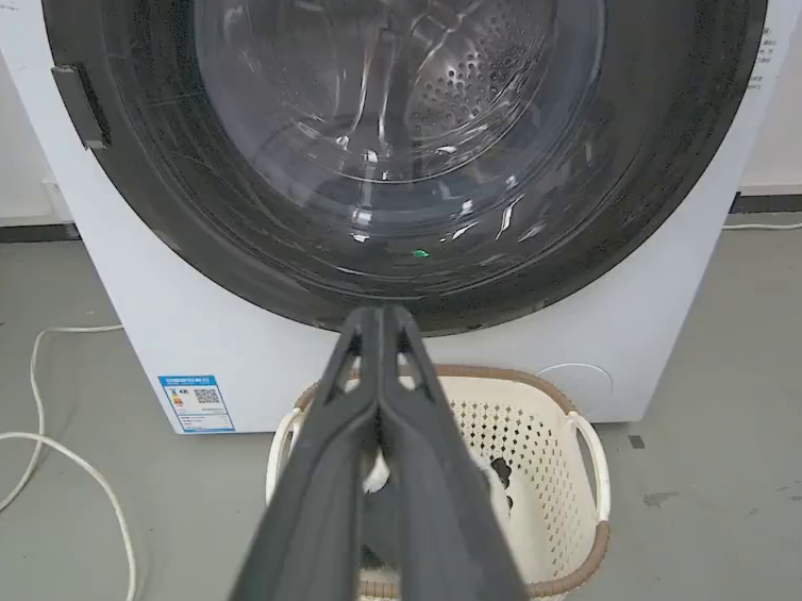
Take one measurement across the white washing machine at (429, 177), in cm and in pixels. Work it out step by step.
Real span ≈ 59.3 cm
Edges: (57, 177), (739, 177)
Apparent span = 739 - 57 = 682 px
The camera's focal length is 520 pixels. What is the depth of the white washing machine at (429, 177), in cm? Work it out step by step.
Distance = focal length × real span / apparent span = 520 × 59.3 / 682 = 45.2 cm
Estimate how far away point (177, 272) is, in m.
0.509
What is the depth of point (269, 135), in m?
0.455
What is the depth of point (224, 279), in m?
0.467
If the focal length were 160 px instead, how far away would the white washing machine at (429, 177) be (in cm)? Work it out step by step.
Distance = focal length × real span / apparent span = 160 × 59.3 / 682 = 13.9 cm
